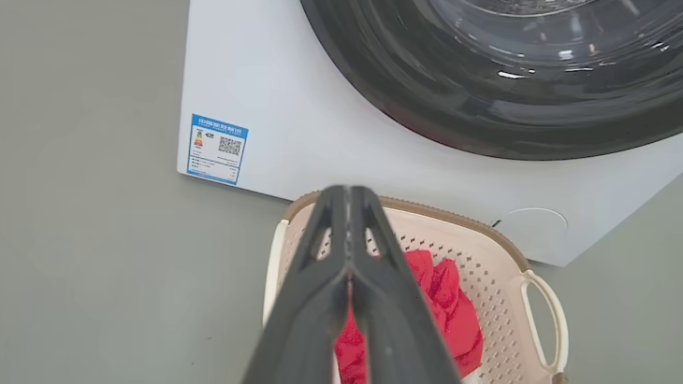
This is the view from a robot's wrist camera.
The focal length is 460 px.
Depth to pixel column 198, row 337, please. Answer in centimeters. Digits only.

53.9

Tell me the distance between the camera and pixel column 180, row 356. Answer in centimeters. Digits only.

52.2

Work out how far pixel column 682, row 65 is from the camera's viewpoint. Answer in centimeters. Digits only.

42.3

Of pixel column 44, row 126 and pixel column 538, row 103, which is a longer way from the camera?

pixel column 44, row 126

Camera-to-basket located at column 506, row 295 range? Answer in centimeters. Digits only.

55.8

